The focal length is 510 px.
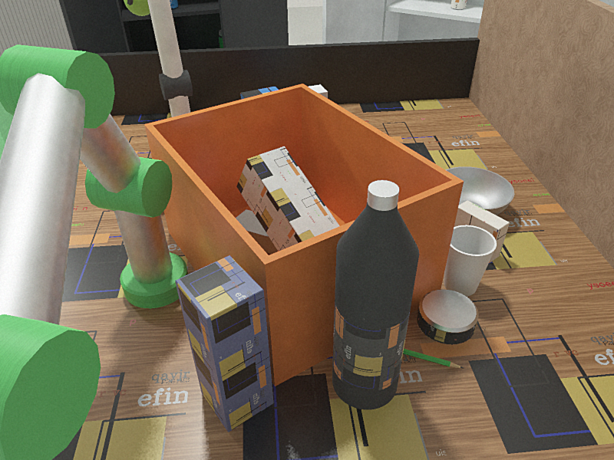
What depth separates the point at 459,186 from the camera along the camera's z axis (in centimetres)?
67.3

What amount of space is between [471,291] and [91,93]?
608 mm

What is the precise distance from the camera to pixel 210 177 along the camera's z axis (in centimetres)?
92.3

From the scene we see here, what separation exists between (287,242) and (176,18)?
1.748 meters

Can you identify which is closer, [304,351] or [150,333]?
[304,351]

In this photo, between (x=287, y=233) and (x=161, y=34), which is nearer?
(x=287, y=233)

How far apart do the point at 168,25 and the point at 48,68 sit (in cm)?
52.9

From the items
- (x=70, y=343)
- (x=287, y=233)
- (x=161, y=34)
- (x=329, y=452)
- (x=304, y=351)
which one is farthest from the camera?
(x=161, y=34)

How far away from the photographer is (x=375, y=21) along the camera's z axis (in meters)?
1.874

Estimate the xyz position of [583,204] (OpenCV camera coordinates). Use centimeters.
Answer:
(50.5, -4.7, 92.7)

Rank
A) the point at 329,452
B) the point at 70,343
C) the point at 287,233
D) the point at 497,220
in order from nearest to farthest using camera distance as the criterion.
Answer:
1. the point at 70,343
2. the point at 329,452
3. the point at 287,233
4. the point at 497,220

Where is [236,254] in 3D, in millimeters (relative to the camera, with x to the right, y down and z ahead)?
(-88, 31, 626)

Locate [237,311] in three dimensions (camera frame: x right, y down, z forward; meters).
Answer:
(-0.072, 0.085, 0.525)

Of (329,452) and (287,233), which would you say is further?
(287,233)

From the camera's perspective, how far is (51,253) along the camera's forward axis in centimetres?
35.9

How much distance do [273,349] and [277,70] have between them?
0.881 meters

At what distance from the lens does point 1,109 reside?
2392mm

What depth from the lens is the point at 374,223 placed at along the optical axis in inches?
19.74

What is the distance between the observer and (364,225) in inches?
20.03

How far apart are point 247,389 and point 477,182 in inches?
25.49

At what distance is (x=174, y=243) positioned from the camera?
3.027 ft

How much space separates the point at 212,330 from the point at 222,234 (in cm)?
16.1

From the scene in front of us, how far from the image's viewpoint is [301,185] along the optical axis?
2.434 ft
